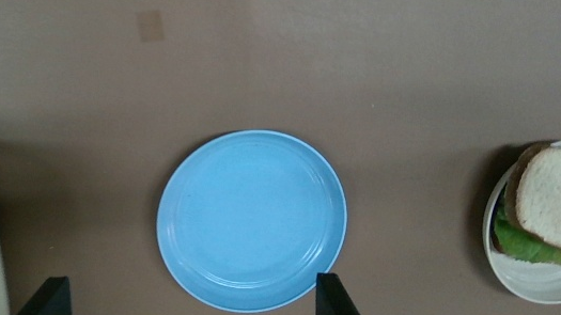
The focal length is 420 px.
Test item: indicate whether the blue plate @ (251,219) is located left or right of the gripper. right
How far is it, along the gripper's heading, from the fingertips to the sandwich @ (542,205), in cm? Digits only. 27.2
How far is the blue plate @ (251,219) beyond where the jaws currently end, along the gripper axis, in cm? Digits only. 27.5
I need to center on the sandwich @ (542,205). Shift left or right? right
